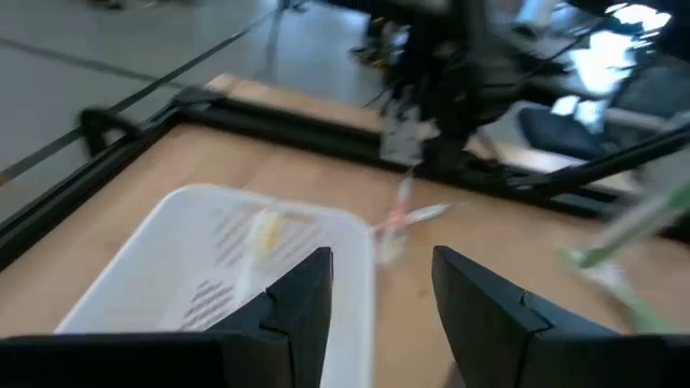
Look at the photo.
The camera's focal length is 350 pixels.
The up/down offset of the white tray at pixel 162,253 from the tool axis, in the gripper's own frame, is 2.5 inches down.
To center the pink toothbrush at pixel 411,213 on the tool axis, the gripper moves 2.4 inches right and 3.9 inches down.
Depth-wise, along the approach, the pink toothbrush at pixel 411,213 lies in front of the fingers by 10.8 inches.
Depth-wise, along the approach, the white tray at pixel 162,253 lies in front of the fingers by 4.5 inches.
